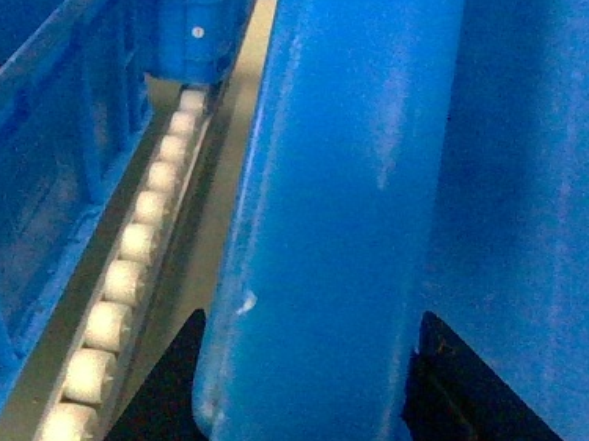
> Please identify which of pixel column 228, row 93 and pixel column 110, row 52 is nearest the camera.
pixel column 110, row 52
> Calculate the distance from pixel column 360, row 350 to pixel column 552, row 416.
0.158 meters
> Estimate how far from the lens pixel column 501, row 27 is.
0.236 meters
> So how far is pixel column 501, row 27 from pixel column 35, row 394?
0.333 meters
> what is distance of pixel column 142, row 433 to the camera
0.068 meters
